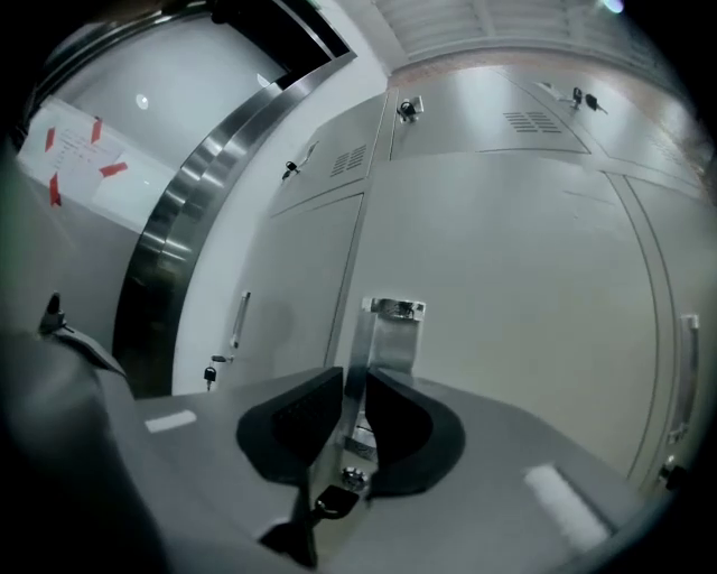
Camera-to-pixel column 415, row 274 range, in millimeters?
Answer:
~132 mm
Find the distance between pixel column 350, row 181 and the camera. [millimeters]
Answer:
~230 mm
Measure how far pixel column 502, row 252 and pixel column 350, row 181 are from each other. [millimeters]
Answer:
~219 mm
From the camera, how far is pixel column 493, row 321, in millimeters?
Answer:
~93 mm
